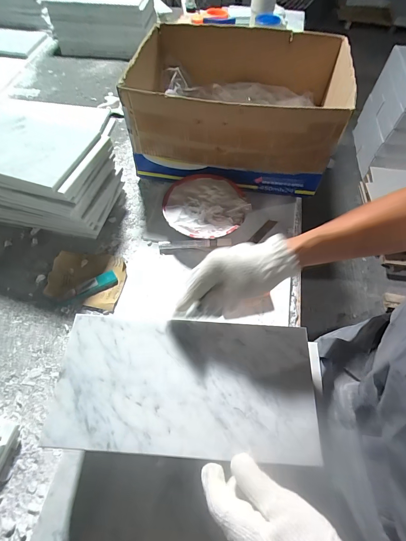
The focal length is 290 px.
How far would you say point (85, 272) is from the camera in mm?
574

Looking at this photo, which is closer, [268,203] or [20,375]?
[20,375]

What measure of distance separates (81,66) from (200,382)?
119.5cm

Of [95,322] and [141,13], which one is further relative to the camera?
[141,13]

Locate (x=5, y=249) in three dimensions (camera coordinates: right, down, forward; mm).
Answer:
(-396, -42, 577)

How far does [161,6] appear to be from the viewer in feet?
3.853

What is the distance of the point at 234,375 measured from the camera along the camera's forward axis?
0.342 meters

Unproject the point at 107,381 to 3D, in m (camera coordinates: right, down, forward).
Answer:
(-0.113, 0.132, 0.341)

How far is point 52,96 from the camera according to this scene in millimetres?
904

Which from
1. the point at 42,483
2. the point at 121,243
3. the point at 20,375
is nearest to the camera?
the point at 42,483

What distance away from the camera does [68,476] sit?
392 millimetres

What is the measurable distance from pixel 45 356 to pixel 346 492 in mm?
462

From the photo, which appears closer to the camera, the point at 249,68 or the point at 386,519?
the point at 386,519

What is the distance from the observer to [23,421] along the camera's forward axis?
0.435 m

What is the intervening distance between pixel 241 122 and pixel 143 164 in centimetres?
24.8

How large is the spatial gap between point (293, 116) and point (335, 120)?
75 mm

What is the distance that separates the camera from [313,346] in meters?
0.422

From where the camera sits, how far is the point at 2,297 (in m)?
0.542

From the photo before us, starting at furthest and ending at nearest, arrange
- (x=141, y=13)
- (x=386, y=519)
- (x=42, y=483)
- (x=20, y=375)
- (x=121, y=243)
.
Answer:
(x=141, y=13) > (x=121, y=243) > (x=20, y=375) > (x=42, y=483) > (x=386, y=519)

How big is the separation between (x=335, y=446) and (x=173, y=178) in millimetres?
577

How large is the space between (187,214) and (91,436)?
0.389 meters

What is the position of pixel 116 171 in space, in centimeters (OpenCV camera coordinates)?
(-18.0, -20.8, 60.0)

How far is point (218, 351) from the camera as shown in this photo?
35.2 cm
